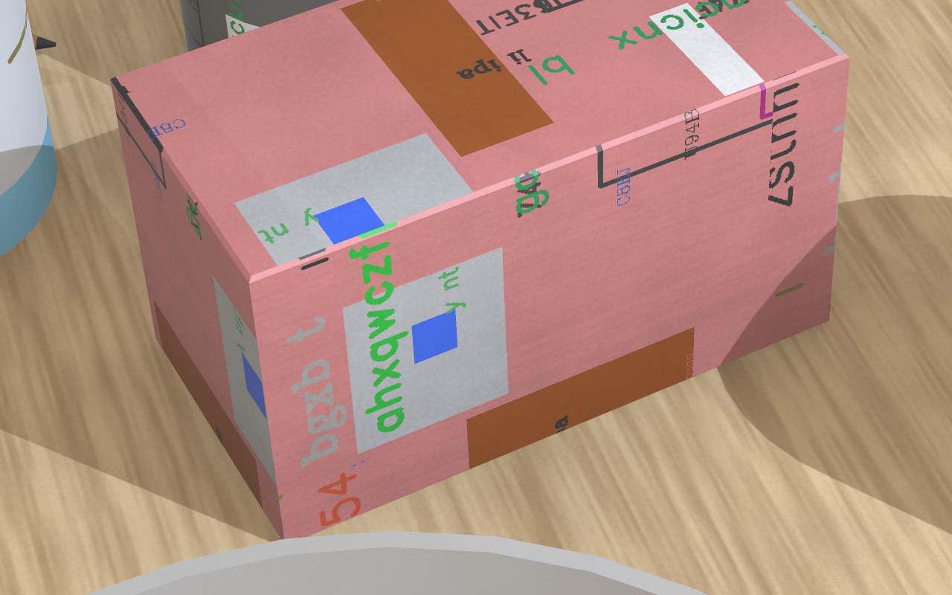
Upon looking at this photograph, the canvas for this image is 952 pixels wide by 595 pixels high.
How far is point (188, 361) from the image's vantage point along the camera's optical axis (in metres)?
0.50

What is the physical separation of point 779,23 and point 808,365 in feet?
0.24

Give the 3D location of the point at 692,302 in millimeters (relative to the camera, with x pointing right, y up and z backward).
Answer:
(42, -1, -494)

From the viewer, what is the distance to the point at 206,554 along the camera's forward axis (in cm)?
48.2

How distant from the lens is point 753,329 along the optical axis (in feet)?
1.67

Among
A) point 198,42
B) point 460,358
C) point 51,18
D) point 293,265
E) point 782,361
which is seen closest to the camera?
point 293,265

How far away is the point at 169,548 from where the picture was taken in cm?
48.3

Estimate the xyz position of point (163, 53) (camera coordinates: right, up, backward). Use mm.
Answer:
(-72, 56, -592)

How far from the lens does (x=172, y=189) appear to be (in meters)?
0.46

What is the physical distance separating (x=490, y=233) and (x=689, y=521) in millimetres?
71

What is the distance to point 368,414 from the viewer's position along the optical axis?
1.541 feet

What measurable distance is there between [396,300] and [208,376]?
0.05m

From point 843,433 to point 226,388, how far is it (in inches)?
4.73

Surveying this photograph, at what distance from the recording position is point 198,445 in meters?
0.50

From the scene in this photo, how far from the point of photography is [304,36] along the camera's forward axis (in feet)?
1.58

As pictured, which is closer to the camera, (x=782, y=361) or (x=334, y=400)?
(x=334, y=400)

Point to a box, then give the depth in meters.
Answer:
(474, 224), 0.452 meters

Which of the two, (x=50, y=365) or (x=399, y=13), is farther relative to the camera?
(x=50, y=365)
